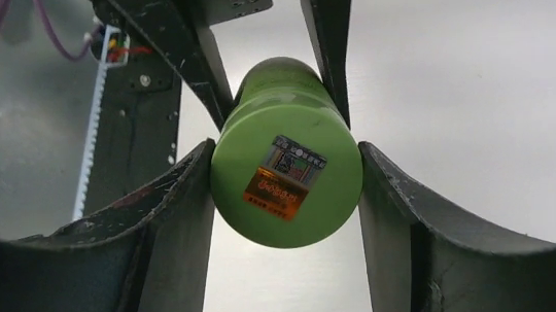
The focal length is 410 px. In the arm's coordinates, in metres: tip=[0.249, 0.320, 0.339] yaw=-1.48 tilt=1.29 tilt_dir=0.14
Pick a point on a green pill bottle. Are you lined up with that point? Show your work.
Green pill bottle: pixel (285, 162)
Spot straight below the gripper: (290, 152)
Offset right in the image ≈ 0.001 m
Offset up in the image ≈ -0.009 m
Image right, in the arm's axes = (cos(yaw), sin(yaw)) = (cos(-1.48), sin(-1.48)) = (0.091, -0.996)
Image up, in the arm's axes = (-sin(yaw), cos(yaw)) = (0.996, 0.091)
Move = offset right × image right + offset up × image up = 0.001 × (0.091, -0.996) + (-0.009) × (0.996, 0.091) = (-0.009, -0.002) m
New position = tip + move = (0.249, 0.320) + (-0.009, -0.002) = (0.240, 0.318) m
Length of the move = √((-0.009)² + (-0.002)²) = 0.009 m
Lined up (within 0.02 m)? 0.009 < 0.02, so yes
